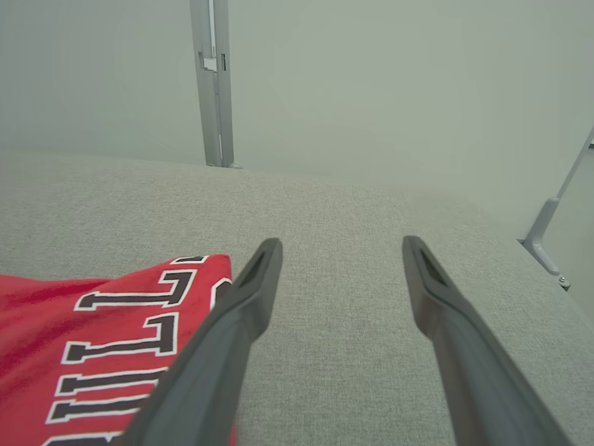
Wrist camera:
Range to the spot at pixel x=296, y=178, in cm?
That's 47.9 centimeters.
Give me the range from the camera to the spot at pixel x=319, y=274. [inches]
The spot at pixel x=319, y=274 sits about 11.1 inches away.
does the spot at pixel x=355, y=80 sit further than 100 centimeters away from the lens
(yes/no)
no
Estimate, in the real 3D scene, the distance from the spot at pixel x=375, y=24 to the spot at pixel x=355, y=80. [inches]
They're about 4.9 inches apart.
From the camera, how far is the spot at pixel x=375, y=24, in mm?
The spot at pixel x=375, y=24 sits about 654 millimeters away.
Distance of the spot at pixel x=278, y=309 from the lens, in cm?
I'd estimate 24.8 centimeters.
